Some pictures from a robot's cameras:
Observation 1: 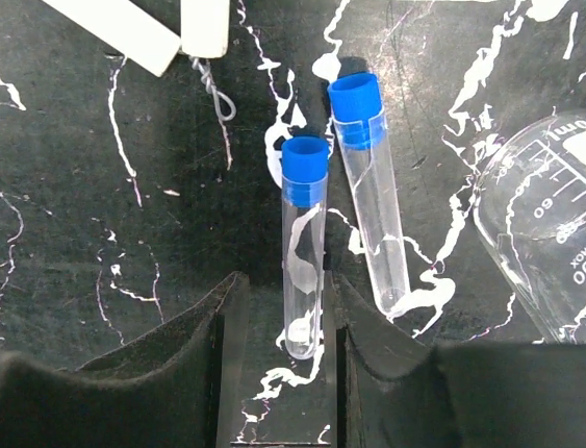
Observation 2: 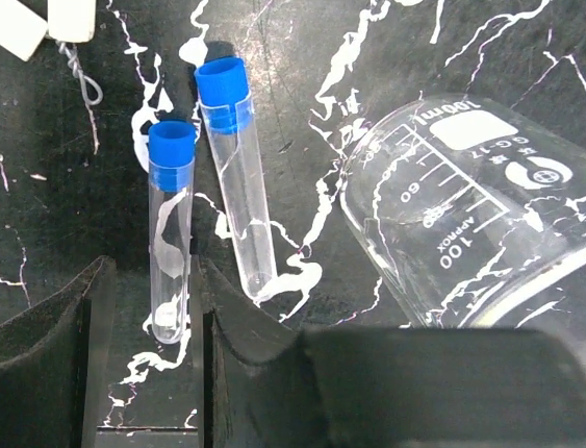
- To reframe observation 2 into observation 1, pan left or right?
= left
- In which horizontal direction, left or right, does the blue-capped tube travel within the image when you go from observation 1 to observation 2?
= left
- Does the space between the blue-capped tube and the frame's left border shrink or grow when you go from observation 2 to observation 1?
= grow
